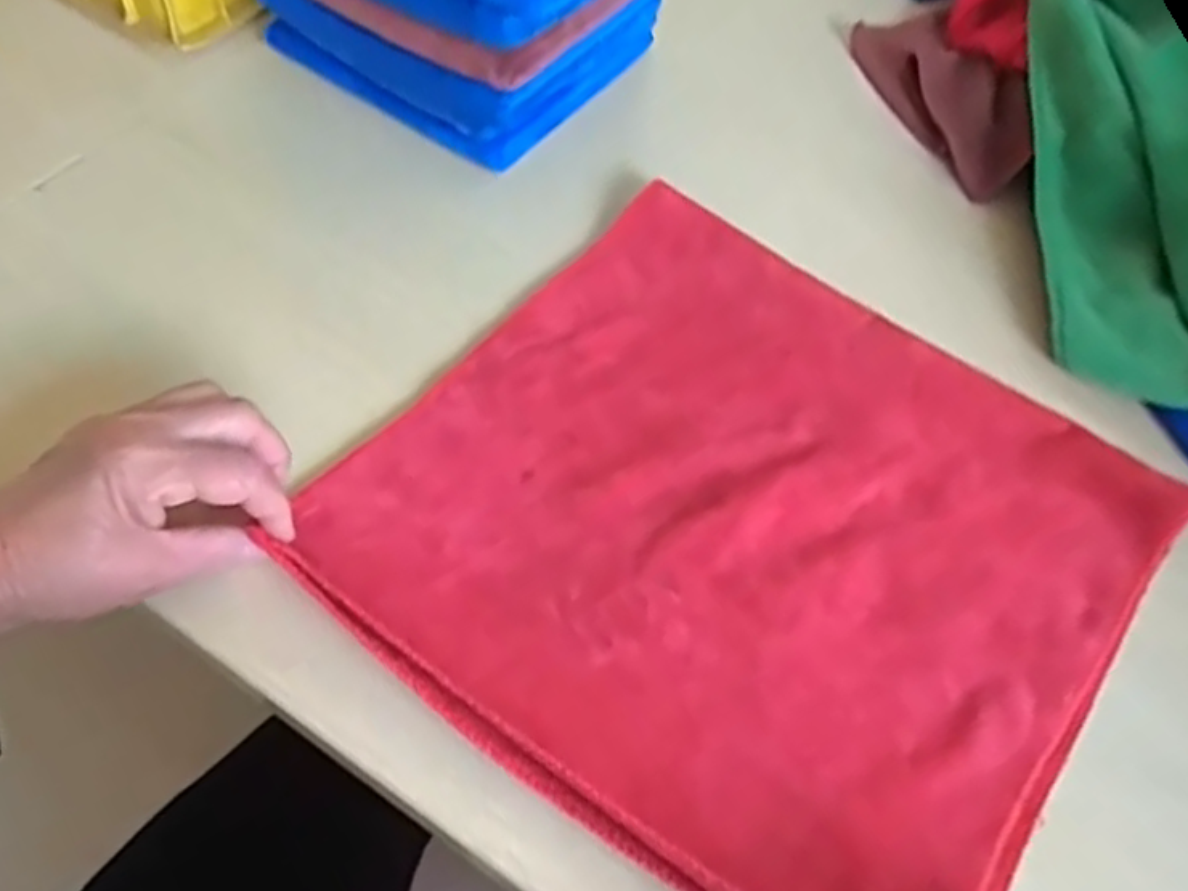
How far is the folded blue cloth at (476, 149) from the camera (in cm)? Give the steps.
Edges: (266, 41), (649, 46)
Actual span ≈ 23.2 cm
Span in pixels = √((649 − 266)² + (46 − 41)²) = 383 px
Focal length ≈ 990 px
Depth = focal length × actual span / span in pixels = 990 × 23.2 / 383 = 60.0 cm
